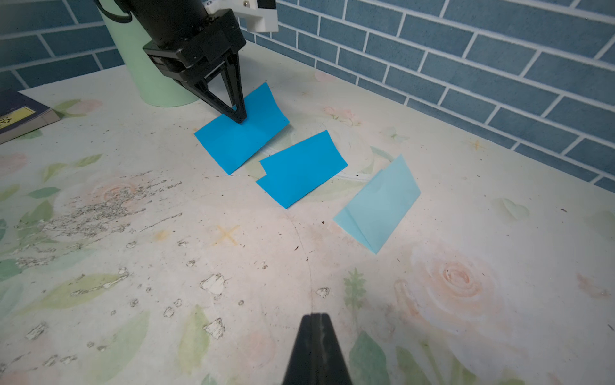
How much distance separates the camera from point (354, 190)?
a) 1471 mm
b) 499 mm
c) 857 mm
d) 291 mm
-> d)
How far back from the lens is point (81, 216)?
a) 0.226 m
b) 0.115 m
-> a)
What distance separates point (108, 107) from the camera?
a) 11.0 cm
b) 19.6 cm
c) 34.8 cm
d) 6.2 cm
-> c)
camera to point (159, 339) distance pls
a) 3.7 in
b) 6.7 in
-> b)
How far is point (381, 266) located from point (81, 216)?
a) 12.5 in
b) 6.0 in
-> a)
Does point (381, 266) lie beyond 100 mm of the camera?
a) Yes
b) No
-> a)
